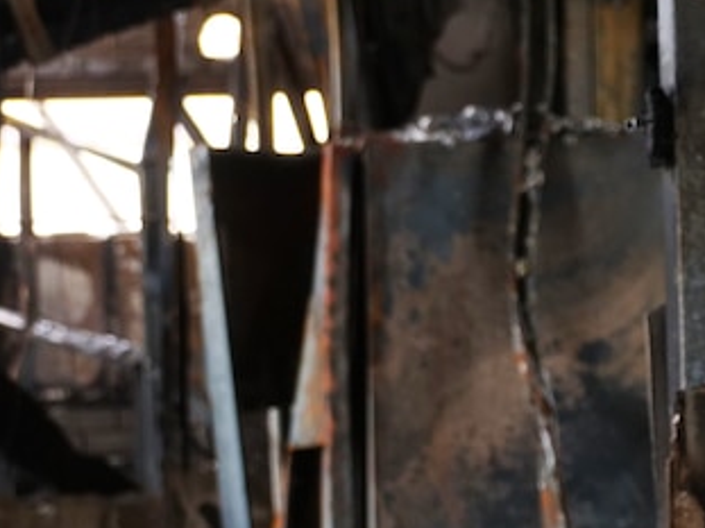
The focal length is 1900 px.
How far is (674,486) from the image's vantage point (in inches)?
113

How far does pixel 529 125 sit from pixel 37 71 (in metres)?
7.51

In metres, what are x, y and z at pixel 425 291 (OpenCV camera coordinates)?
(0.19, 0.07, 4.92)

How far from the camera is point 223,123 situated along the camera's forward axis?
11.7 m

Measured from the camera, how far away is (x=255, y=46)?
711 cm

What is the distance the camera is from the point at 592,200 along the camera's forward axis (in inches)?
194

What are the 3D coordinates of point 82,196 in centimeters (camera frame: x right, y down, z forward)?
(-173, -44, 1254)

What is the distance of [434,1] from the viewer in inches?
309

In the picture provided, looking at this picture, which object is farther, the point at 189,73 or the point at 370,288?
the point at 189,73

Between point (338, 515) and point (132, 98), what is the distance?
293 inches

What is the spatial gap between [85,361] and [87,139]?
143cm

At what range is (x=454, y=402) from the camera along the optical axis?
487 centimetres

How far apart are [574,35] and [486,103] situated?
1.02 metres

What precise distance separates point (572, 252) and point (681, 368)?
198 centimetres

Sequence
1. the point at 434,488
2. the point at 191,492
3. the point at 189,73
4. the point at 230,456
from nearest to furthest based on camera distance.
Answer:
the point at 434,488, the point at 230,456, the point at 191,492, the point at 189,73

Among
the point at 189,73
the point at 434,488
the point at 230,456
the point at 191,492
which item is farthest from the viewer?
the point at 189,73

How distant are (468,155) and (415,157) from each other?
13cm

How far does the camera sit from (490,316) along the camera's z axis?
16.1 feet

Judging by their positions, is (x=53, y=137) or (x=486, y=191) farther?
(x=53, y=137)

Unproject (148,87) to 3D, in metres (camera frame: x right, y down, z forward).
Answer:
(-1.25, -1.09, 11.89)

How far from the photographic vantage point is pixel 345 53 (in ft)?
24.7

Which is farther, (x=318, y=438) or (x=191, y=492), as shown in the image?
(x=191, y=492)

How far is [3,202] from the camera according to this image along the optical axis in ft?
41.1
